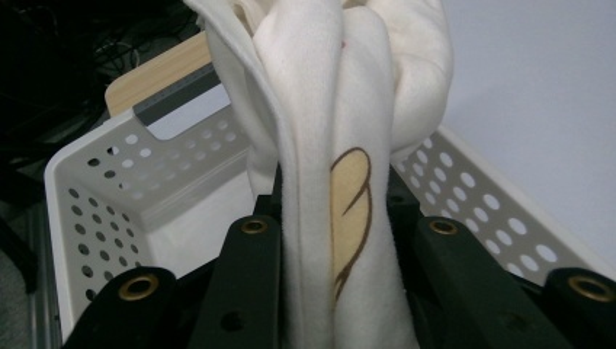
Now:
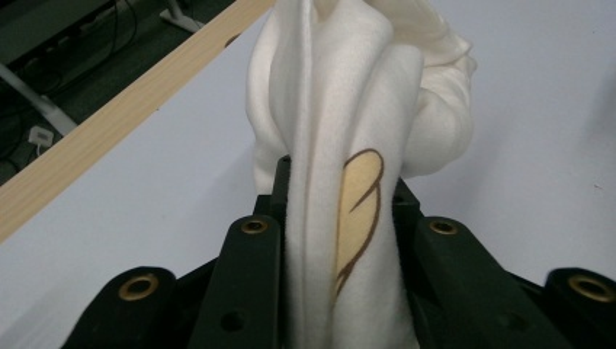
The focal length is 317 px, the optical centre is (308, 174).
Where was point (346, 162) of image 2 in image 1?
moved
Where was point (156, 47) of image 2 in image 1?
out of view
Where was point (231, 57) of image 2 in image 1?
out of view
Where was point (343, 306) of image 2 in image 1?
moved
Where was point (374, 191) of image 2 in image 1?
moved
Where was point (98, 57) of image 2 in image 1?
out of view
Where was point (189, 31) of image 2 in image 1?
out of view
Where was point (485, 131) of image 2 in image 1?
out of view
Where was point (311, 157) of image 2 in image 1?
moved
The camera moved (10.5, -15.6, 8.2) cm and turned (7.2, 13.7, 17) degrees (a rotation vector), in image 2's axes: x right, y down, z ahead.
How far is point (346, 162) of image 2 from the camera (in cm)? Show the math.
In image 1: it moved, so can't triangulate
Estimated depth ≈ 7.7 cm
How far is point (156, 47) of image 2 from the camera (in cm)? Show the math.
In image 1: out of view, so can't triangulate
Estimated depth ≈ 152.1 cm
